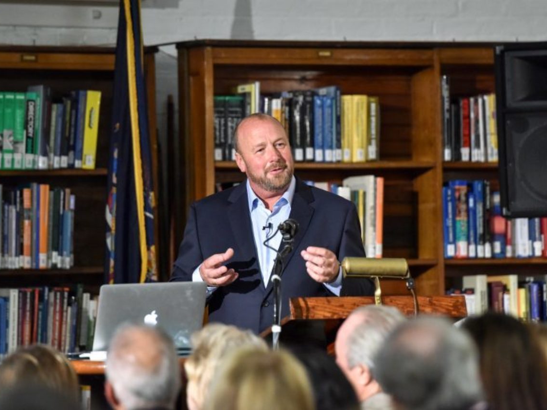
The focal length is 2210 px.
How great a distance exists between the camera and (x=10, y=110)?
9803 millimetres

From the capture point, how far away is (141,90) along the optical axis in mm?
9484

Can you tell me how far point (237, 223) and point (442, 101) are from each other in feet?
8.76

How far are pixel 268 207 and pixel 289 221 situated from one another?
1.70 meters

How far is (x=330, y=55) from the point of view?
33.1ft

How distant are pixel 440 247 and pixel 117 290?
408 centimetres

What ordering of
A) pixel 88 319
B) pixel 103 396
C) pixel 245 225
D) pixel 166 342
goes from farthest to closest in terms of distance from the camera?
pixel 88 319 → pixel 245 225 → pixel 103 396 → pixel 166 342

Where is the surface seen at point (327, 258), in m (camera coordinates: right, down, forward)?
(0.16, 0.16, 6.57)

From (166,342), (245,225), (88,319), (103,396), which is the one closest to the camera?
(166,342)

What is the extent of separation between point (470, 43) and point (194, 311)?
419 cm

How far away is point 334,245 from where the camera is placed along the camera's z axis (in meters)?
7.74

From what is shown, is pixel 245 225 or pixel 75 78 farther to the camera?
pixel 75 78

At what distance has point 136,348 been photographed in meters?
3.87

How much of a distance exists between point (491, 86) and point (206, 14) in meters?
1.48

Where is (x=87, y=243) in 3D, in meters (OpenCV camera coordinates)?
(-0.88, 0.18, 10.42)

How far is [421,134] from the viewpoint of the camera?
34.6 feet

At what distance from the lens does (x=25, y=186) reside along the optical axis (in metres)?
10.0

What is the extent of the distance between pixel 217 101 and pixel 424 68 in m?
1.07

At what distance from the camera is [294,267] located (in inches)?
299

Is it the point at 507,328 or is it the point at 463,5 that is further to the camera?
the point at 463,5

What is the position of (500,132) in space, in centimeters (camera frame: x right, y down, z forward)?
(93, -30, 903)

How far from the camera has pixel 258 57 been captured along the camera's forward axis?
392 inches
